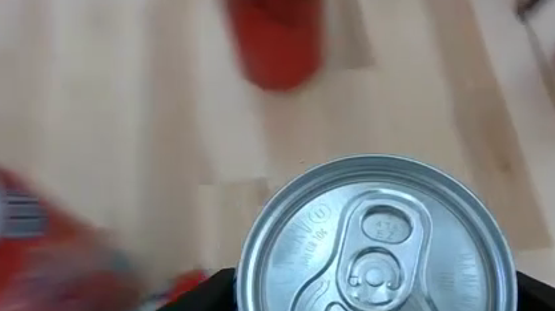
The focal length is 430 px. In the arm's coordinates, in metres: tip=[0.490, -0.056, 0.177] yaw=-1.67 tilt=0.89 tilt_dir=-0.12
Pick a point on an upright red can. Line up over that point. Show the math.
Upright red can: pixel (375, 291)
Spot straight below the gripper: (369, 290)
Error right in the image ≈ 0.000 m
Error up in the image ≈ -0.008 m
Image right, in the arm's axes = (cos(yaw), sin(yaw)) = (cos(-1.67), sin(-1.67)) = (-0.099, -0.995)
Image up, in the arm's axes = (-sin(yaw), cos(yaw)) = (0.995, -0.099)
Move = error right × image right + error up × image up = 0.000 × (-0.099, -0.995) + (-0.008) × (0.995, -0.099) = (-0.008, 0.001) m
Goal = tip + move = (0.490, -0.056) + (-0.008, 0.001) = (0.482, -0.055) m
Length of the move = √((-0.008)² + 0.001²) = 0.008 m
Already lined up (within 0.02 m)? 0.008 < 0.02, so yes
